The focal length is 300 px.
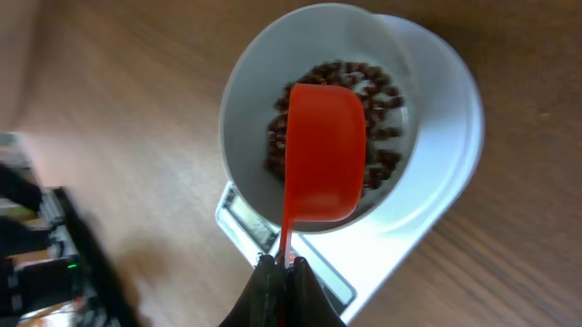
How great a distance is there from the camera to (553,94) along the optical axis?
0.165 metres

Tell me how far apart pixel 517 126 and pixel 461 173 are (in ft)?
0.153

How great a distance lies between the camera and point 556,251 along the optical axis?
0.529ft

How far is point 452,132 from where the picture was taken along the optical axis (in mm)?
158

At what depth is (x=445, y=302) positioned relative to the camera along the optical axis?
0.624ft

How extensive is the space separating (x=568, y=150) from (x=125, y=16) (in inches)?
21.16

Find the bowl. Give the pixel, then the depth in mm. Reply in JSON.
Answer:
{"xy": [245, 91], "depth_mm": 193}

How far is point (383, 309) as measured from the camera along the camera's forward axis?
0.212m

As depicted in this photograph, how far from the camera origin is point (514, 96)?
17.5cm

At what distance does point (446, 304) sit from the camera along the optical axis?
190 millimetres

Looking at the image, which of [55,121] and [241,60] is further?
[55,121]

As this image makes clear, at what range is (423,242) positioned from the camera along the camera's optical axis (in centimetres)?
19.9

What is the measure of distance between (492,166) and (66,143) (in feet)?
2.167

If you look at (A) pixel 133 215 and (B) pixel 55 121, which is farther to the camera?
(B) pixel 55 121

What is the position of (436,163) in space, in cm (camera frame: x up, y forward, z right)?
(-0.1, 16.3, 8.2)

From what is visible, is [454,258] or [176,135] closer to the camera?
[454,258]

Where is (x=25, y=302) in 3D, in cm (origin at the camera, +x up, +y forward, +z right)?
(-17.6, 37.1, -33.2)

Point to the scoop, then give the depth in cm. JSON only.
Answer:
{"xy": [324, 155], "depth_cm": 10.4}

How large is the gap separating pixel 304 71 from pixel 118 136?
1.175ft
